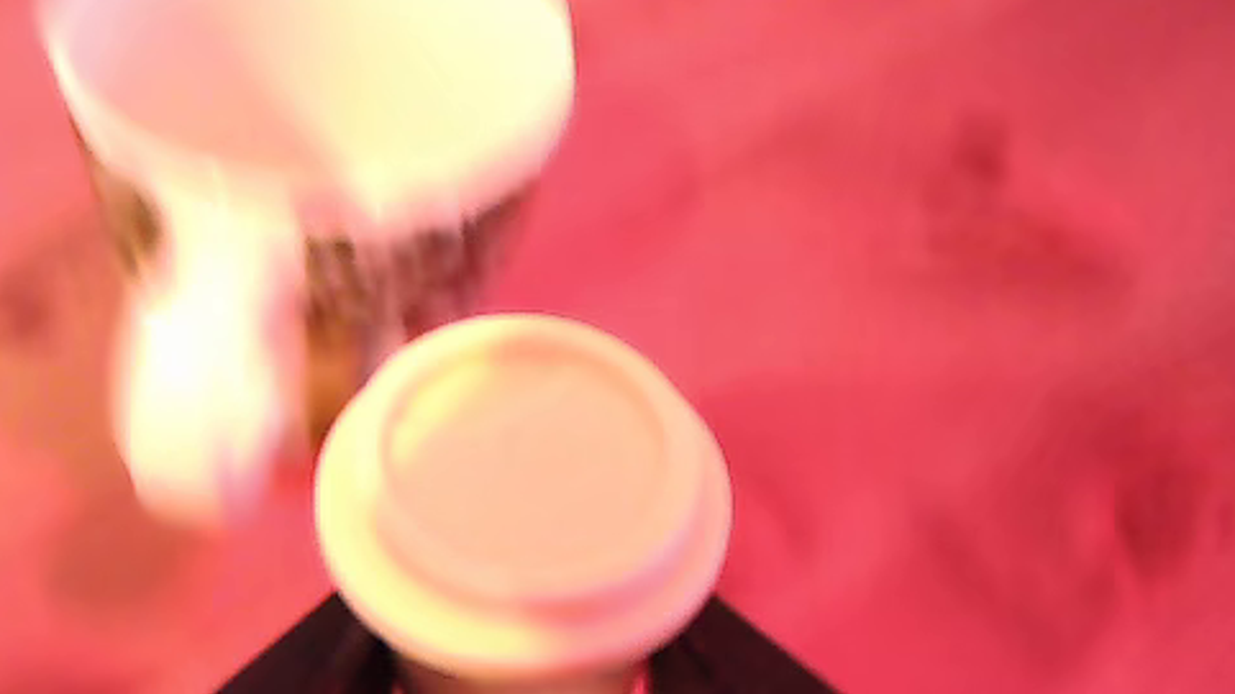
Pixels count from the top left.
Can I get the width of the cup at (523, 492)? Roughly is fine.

Roughly 3 cm

